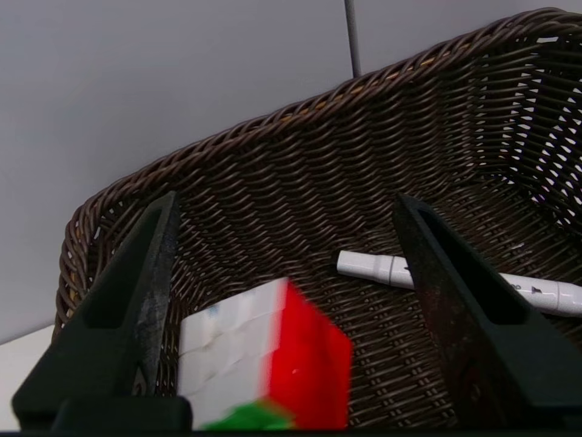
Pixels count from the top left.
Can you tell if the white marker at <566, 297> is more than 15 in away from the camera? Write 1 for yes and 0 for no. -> 0
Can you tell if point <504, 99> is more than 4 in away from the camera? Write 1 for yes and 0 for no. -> 1
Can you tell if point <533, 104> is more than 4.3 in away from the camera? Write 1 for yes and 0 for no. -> 1
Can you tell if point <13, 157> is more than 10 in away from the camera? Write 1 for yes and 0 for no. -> 0
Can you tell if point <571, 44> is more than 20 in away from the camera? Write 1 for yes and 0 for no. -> 0
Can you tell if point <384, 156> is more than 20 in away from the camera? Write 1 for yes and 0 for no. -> 0
